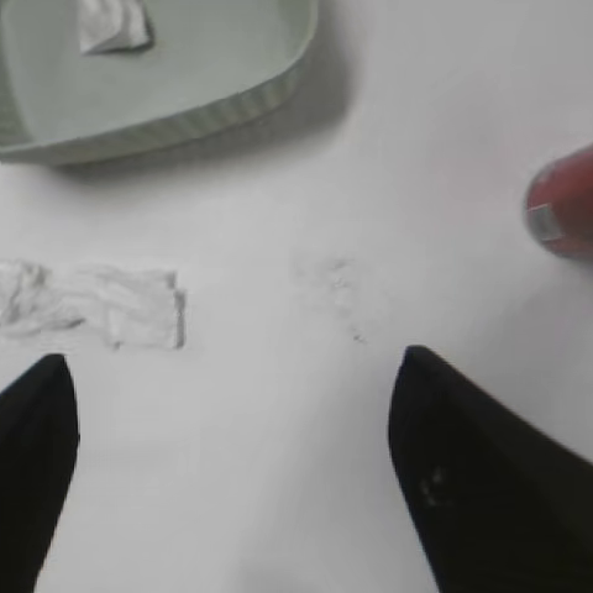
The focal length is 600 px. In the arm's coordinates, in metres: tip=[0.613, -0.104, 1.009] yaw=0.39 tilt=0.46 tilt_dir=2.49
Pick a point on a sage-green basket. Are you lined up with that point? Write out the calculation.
Sage-green basket: pixel (9, 92)
Where the gripper would land: (326, 304)
Gap right in the picture ≈ -0.188 m
Gap up in the picture ≈ 0.126 m
Picture right, in the arm's axes = (cos(yaw), sin(yaw)) = (cos(0.39), sin(0.39)) = (0.925, 0.380)
Picture up, in the arm's axes = (-sin(yaw), cos(yaw)) = (-0.380, 0.925)
Move = gap right × picture right + gap up × picture up = -0.188 × (0.925, 0.380) + 0.126 × (-0.380, 0.925) = (-0.222, 0.045) m
Target = tip + move = (0.613, -0.104) + (-0.222, 0.045) = (0.391, -0.059) m
Distance to move = √((-0.222)² + 0.045²) = 0.227 m
Lined up (within 0.02 m)? 0.227 ≥ 0.02, so no
